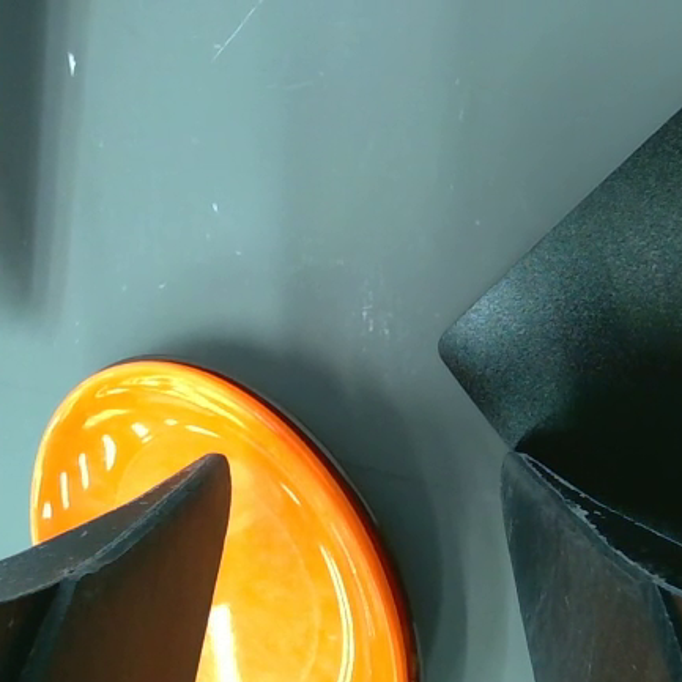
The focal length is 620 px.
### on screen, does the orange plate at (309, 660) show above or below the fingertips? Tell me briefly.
The orange plate at (309, 660) appears below the fingertips in the image.

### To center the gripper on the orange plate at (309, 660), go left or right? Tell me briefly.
Pretty sure it's left.

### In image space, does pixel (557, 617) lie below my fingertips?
Yes.

